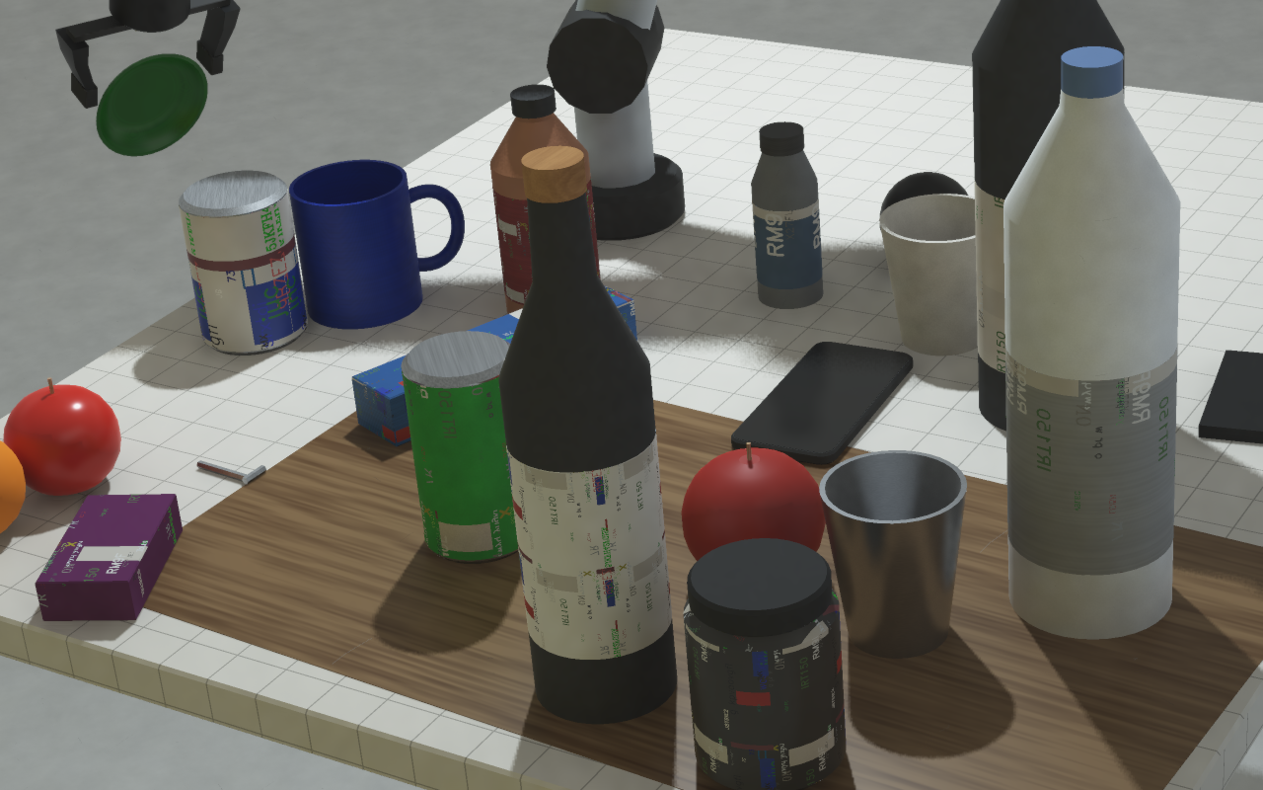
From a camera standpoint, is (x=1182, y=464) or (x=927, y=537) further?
(x=1182, y=464)

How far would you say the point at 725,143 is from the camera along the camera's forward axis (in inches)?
78.92

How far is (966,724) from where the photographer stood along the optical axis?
128.0 cm

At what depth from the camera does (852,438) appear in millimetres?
1550

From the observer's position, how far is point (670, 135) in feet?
6.658

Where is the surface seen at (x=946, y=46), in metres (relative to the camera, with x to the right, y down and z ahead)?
(0.556, -0.613, 4.436)

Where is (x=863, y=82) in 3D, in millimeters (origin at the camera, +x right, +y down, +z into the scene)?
(194, -261, 2100)

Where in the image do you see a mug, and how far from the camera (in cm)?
(364, 242), 172.6 cm

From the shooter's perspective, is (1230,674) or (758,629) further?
(1230,674)

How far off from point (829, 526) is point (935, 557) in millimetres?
58

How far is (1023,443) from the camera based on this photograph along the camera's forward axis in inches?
51.53

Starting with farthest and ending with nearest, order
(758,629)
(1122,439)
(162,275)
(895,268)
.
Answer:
(162,275)
(895,268)
(1122,439)
(758,629)

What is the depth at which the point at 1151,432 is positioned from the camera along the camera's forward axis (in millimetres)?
1289

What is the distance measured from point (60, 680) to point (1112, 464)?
1.816 metres

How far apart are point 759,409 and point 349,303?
1.078 feet

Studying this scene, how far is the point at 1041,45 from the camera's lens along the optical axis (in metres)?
1.431

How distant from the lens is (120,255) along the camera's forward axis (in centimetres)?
391.0

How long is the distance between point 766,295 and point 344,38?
313.6cm

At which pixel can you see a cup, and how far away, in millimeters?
(895,556), 1298 millimeters
